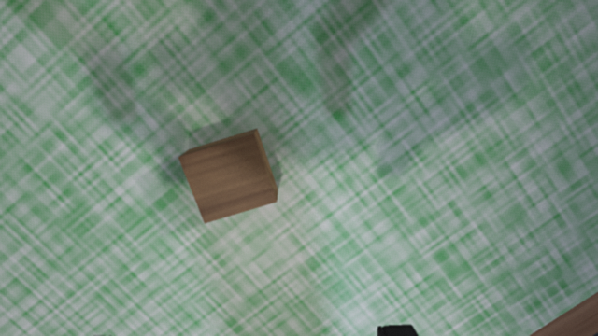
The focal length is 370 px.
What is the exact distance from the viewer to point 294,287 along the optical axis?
0.631 ft

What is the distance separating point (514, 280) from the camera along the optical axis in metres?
0.195

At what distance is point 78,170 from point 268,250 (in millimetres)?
97

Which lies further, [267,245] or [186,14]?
[267,245]

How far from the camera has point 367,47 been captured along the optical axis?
16.5 centimetres

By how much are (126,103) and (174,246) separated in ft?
0.236

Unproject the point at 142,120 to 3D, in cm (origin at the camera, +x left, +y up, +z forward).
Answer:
(7.1, 2.1, 17.0)

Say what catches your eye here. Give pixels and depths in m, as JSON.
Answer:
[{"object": "block", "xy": [230, 175], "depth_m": 0.160}]

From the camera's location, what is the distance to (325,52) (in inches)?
6.50

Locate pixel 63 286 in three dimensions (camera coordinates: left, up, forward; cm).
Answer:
(11.9, -6.0, 18.9)

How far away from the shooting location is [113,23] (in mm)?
160

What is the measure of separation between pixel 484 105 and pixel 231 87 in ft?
0.380

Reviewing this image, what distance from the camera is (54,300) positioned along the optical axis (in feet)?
0.626

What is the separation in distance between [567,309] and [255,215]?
0.173 m

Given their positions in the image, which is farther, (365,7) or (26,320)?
(26,320)

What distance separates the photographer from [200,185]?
0.160 metres

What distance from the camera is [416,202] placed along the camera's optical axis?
0.183 m
